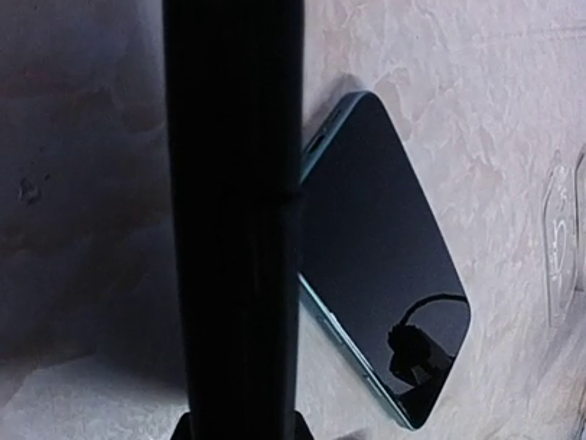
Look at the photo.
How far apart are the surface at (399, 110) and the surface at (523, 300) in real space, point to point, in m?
0.235 metres
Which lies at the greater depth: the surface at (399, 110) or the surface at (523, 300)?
the surface at (523, 300)
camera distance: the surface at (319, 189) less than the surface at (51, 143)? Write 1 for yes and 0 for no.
0
